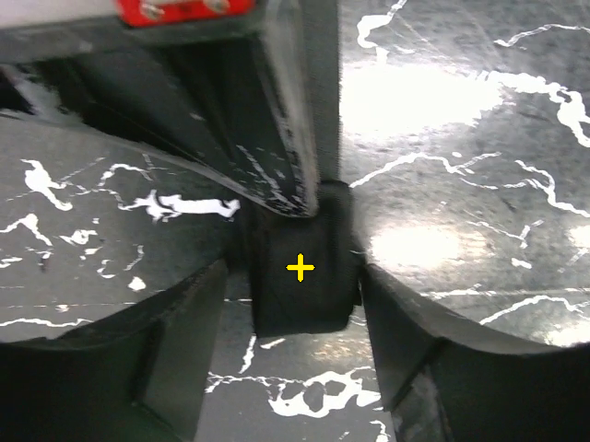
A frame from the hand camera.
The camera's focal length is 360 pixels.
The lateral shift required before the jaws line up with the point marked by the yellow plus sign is 0.3 centimeters right.
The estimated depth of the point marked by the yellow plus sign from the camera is 14.0 centimeters.
